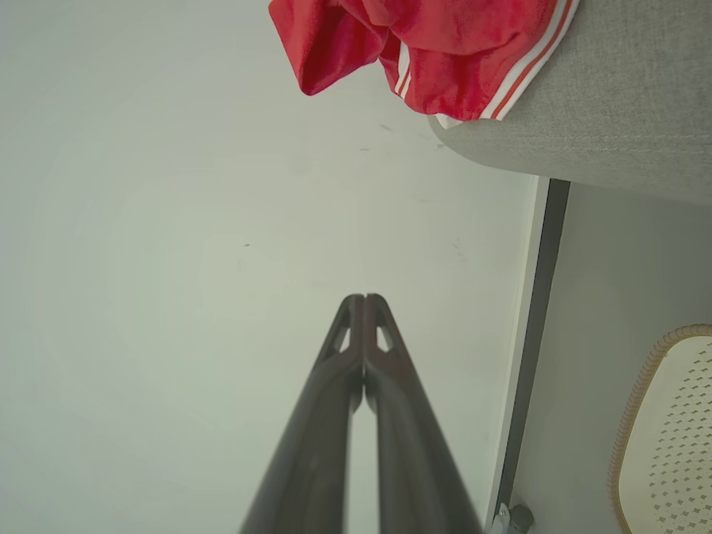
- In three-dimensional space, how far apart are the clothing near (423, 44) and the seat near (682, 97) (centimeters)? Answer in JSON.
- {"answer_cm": 13.3}
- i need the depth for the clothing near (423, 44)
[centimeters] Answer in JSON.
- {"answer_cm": 21.2}
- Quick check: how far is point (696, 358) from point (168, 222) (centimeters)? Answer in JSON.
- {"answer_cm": 73.8}
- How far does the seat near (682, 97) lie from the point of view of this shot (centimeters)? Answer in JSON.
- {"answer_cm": 13.1}
